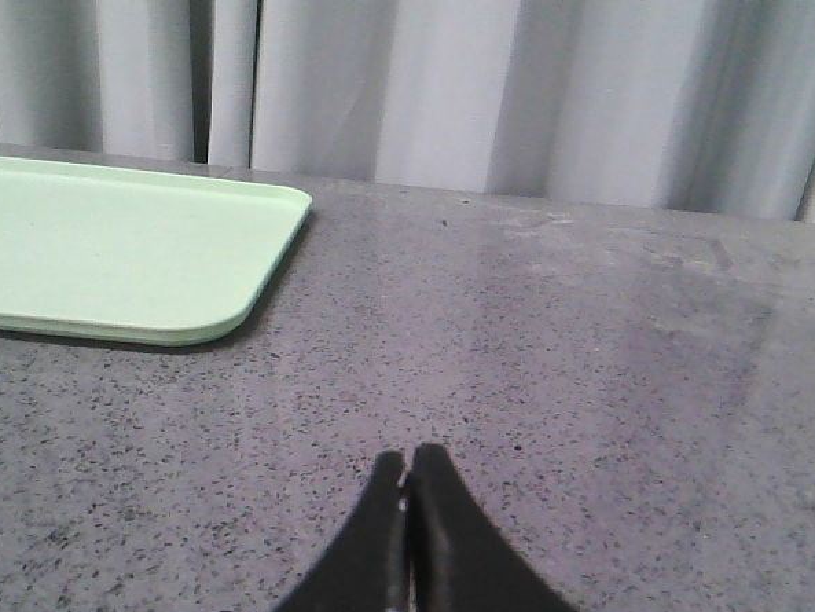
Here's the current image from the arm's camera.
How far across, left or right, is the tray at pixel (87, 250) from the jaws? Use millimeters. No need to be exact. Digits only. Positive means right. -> -198
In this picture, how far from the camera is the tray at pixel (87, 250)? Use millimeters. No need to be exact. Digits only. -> 412
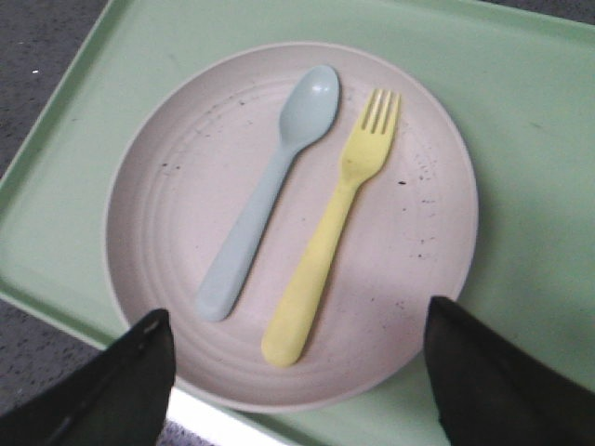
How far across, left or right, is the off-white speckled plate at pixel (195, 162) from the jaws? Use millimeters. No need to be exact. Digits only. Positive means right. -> -67
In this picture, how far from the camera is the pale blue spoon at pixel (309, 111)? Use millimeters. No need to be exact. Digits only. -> 279
